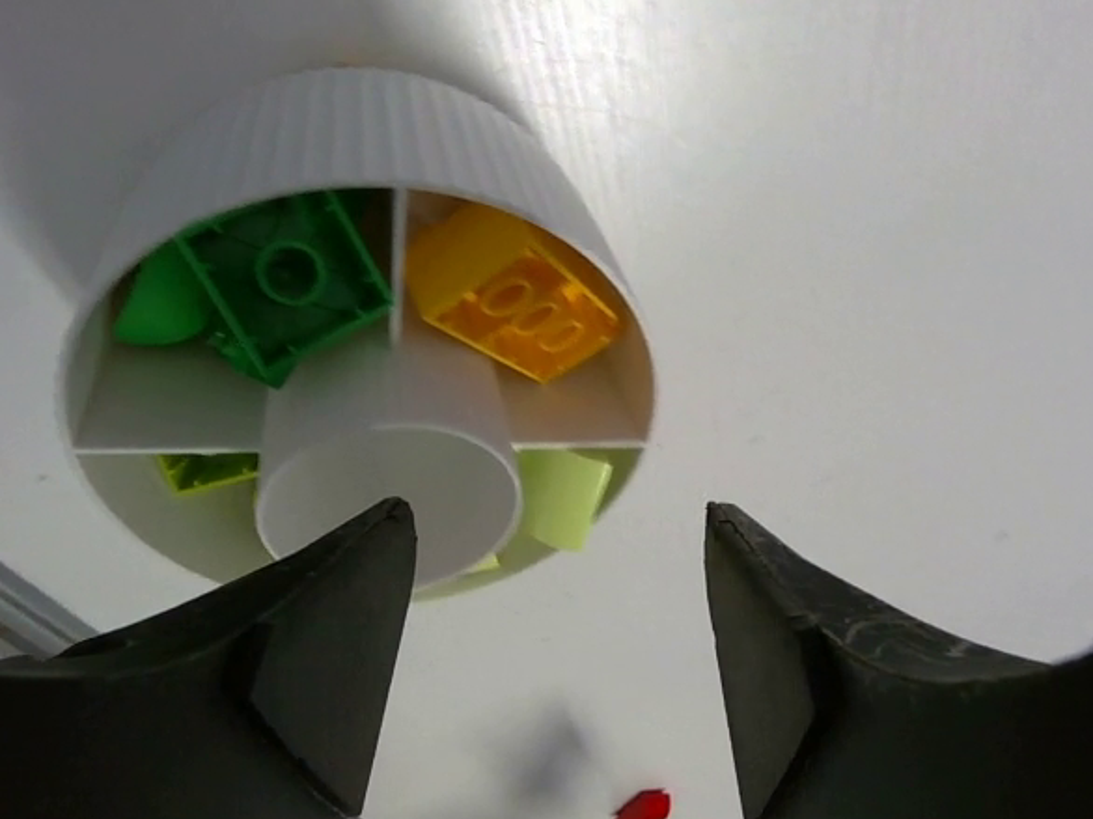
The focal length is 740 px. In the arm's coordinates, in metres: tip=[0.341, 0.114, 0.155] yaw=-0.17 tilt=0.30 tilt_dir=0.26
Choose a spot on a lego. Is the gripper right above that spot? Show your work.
Lego: at (495, 280)
Where the gripper would land: (500, 343)
Gap right in the image ≈ -0.001 m
Gap up in the image ≈ 0.022 m
Image right, in the arm's axes = (cos(yaw), sin(yaw)) = (cos(-0.17), sin(-0.17)) = (0.986, -0.169)
Image up, in the arm's axes = (-sin(yaw), cos(yaw)) = (0.169, 0.986)
Move = gap right × image right + gap up × image up = -0.001 × (0.986, -0.169) + 0.022 × (0.169, 0.986) = (0.003, 0.022) m
Target = tip + move = (0.341, 0.114) + (0.003, 0.022) = (0.344, 0.136) m
Length of the move = √(0.003² + 0.022²) = 0.022 m
Lined up (within 0.02 m)? 0.022 ≥ 0.02, so no
